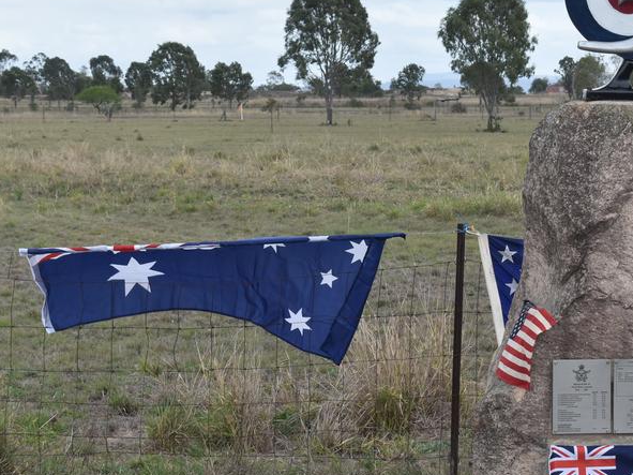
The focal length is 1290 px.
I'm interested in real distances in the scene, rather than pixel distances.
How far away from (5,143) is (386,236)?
30718 mm

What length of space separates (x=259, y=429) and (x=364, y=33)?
6467cm

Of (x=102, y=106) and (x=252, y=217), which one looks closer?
(x=252, y=217)

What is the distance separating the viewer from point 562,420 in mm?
5466

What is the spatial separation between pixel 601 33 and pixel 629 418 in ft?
5.50

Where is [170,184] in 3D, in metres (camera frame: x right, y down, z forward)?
(-2.58, -0.93, 22.96)

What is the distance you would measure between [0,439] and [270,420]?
1.67 m

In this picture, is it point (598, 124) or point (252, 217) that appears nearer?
point (598, 124)

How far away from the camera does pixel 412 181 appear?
2312 cm

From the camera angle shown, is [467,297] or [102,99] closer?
[467,297]

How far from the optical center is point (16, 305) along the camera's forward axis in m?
12.6

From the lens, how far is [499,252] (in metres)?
7.39

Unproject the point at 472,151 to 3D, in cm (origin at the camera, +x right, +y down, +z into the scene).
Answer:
(392, -215, 3222)

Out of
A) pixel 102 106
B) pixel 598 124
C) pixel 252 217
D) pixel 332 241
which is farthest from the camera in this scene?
pixel 102 106

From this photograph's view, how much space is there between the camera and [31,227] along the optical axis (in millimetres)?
17884

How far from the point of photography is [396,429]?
840cm

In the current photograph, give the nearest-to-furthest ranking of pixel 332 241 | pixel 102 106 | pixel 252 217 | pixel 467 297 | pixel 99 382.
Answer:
1. pixel 332 241
2. pixel 99 382
3. pixel 467 297
4. pixel 252 217
5. pixel 102 106

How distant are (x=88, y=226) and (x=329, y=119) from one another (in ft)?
141

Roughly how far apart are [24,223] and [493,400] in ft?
45.0

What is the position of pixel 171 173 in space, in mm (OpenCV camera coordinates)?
(-2736, -1217, 24516)

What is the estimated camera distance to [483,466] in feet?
18.1

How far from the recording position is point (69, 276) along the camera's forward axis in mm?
7217

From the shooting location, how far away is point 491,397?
5.49 meters
